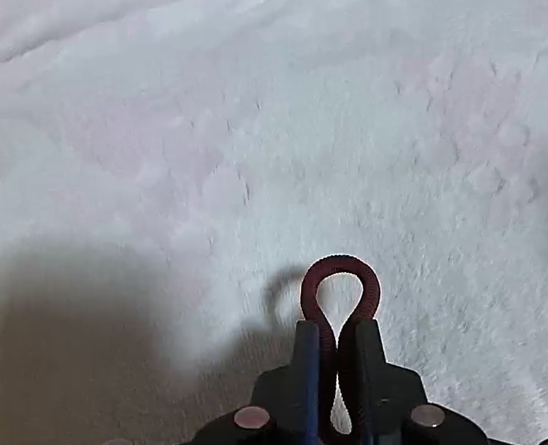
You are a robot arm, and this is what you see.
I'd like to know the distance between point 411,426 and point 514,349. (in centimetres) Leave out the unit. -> 8.9
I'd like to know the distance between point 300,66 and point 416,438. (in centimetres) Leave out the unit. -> 22.9
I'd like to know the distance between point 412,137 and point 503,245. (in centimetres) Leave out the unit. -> 7.3
